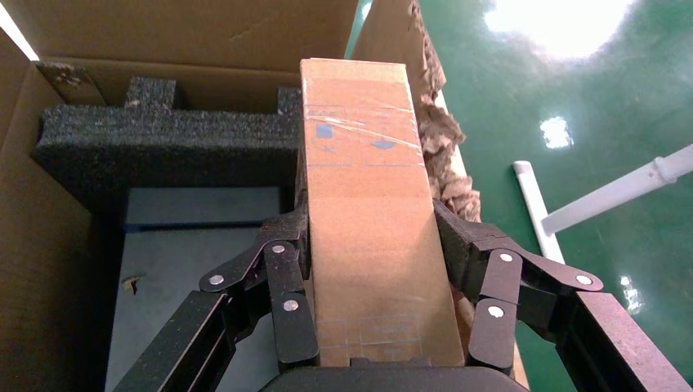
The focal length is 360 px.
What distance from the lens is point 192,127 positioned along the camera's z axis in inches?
13.21

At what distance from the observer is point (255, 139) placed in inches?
13.57
